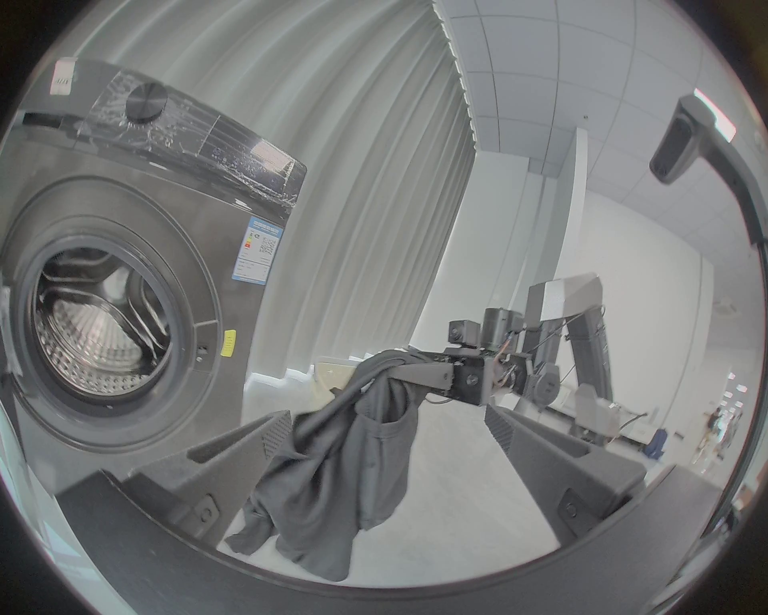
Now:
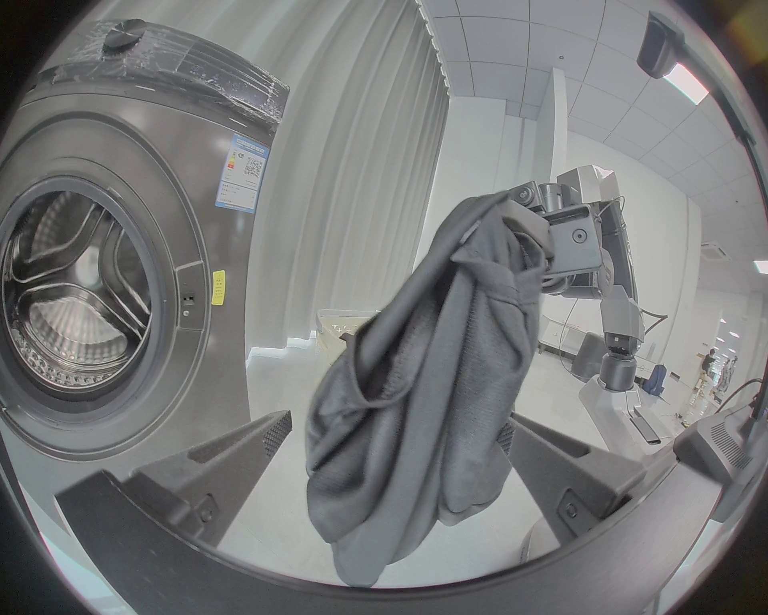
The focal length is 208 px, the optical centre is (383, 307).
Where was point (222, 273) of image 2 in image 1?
[233, 332]
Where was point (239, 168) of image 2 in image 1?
[255, 247]
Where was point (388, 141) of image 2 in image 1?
[410, 196]
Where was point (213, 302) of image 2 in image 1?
[222, 353]
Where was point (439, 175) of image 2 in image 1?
[458, 228]
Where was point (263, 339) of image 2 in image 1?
[263, 368]
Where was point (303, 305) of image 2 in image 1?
[306, 342]
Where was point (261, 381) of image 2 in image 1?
[254, 408]
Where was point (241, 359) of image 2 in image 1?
[239, 398]
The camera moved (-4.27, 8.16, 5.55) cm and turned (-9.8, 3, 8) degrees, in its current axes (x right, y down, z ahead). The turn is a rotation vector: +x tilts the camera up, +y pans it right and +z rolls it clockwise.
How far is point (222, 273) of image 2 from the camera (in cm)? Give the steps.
Same point in image 1: (233, 332)
Lens distortion: too large to triangulate
Depth ≈ 27.0 cm
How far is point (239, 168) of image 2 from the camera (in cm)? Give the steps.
Same point in image 1: (255, 247)
Lens distortion: too large to triangulate
Depth ≈ 23.1 cm
